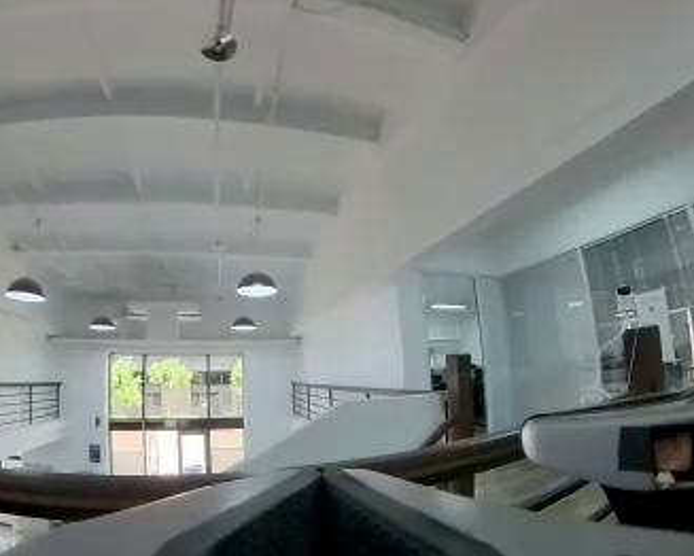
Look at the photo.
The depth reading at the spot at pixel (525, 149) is 190 cm.
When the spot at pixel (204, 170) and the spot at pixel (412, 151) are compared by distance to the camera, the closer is the spot at pixel (412, 151).
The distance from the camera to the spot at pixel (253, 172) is 422 cm.
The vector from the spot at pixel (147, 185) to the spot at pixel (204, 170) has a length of 96 cm.
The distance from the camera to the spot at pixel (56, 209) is 384 cm.
